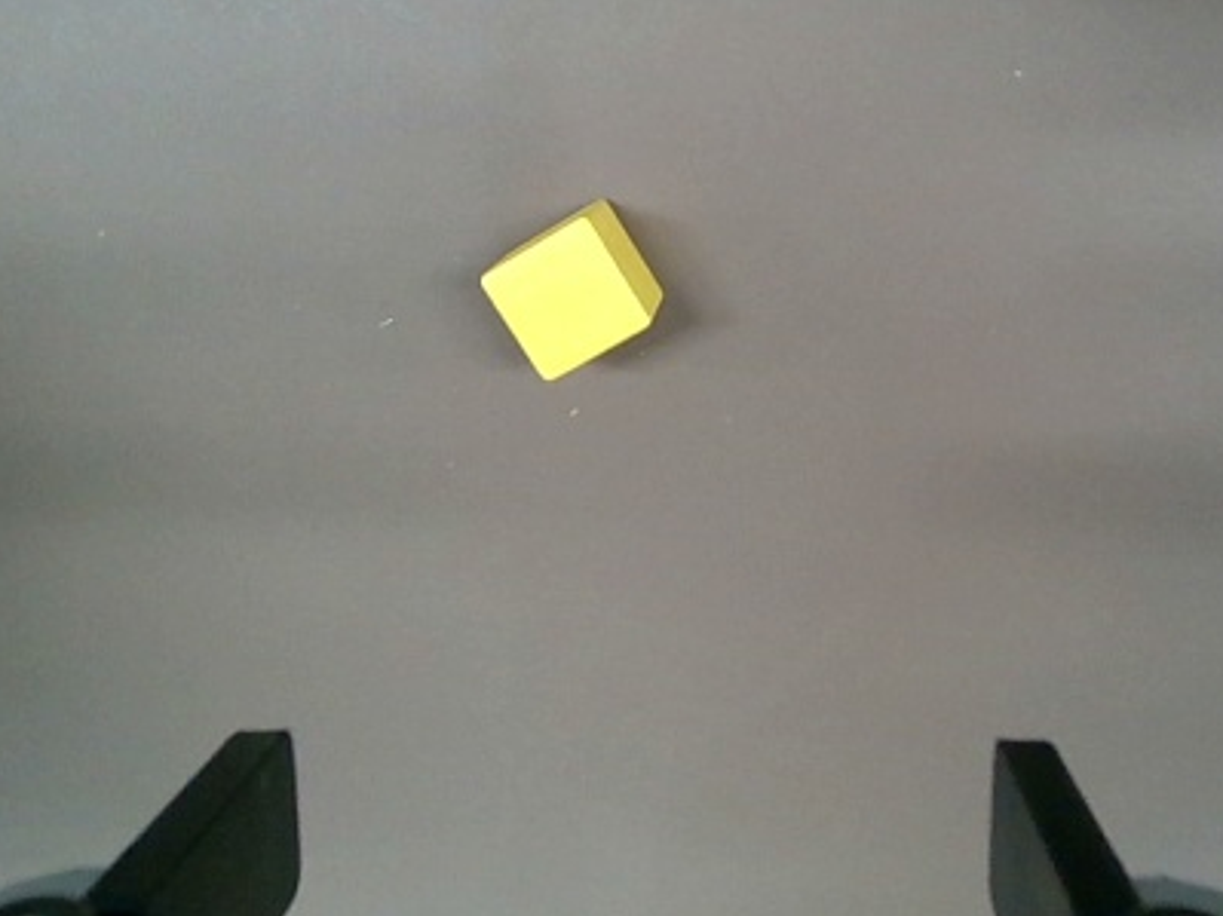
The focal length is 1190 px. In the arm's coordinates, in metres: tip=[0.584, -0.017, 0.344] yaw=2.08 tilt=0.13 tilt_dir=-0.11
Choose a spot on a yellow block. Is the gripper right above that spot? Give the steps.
Yellow block: at (574, 289)
Going straight down, the gripper lands at: (762, 301)
Gap right in the image ≈ -0.069 m
Gap up in the image ≈ 0.014 m
Image right, in the arm's axes = (cos(yaw), sin(yaw)) = (cos(2.08), sin(2.08)) = (-0.487, 0.873)
Image up, in the arm's axes = (-sin(yaw), cos(yaw)) = (-0.873, -0.487)
Move = gap right × image right + gap up × image up = -0.069 × (-0.487, 0.873) + 0.014 × (-0.873, -0.487) = (0.021, -0.067) m
Goal = tip + move = (0.584, -0.017) + (0.021, -0.067) = (0.605, -0.084) m
Distance to move = √(0.021² + (-0.067)²) = 0.070 m
Lined up (within 0.02 m)? 0.070 ≥ 0.02, so no
